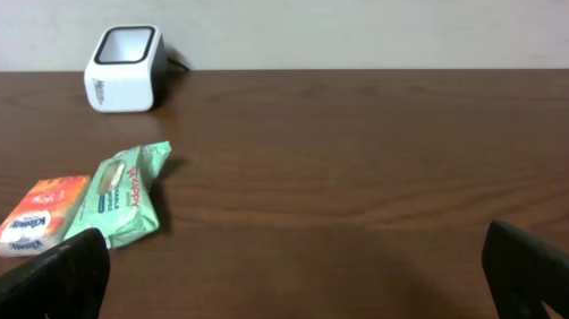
> Splitting the photo into two halves along a vertical line through the gripper, is the orange pack missing from the left or right part?
right
> Would the horizontal pixel coordinate of the centre be larger than that of the orange pack?
yes
> Say someone nudges the teal packet at column 117, row 208 straight away from the middle of the picture. Would it slide left or right?
left
